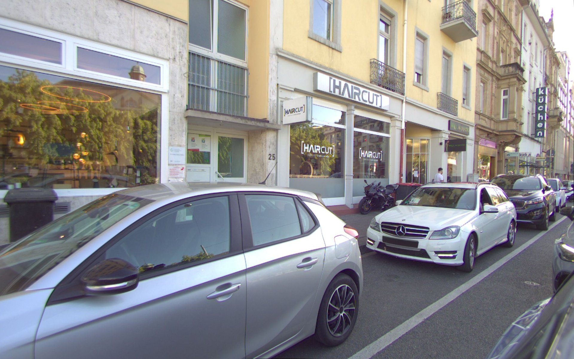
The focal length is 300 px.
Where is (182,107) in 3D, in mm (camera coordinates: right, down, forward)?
(-2356, -1543, 6954)

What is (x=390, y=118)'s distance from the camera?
39.4 feet

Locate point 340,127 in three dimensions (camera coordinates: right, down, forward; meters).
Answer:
(1.92, -1.58, 9.99)

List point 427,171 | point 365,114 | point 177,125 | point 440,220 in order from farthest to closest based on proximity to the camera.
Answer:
point 427,171, point 365,114, point 177,125, point 440,220

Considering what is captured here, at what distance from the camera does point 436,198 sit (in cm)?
684

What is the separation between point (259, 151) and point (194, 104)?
200 centimetres

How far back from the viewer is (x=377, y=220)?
225 inches

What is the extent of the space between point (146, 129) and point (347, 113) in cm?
629

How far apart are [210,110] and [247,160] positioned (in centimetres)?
221

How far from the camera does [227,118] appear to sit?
6671 mm

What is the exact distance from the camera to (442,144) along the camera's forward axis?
1520 cm

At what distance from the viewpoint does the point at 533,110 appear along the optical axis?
95.1 feet

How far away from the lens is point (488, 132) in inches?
772

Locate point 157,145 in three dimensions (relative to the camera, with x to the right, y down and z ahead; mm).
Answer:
(-2746, -631, 6458)

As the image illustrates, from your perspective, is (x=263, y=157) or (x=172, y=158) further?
(x=263, y=157)

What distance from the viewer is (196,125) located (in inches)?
289

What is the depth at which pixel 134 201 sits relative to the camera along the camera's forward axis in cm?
187

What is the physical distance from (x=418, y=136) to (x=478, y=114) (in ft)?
20.3

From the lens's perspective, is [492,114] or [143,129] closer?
[143,129]

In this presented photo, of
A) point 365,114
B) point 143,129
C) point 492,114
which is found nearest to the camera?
point 143,129

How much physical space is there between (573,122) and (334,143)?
66.1 meters

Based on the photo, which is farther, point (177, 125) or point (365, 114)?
point (365, 114)

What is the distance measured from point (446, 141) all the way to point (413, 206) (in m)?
11.4
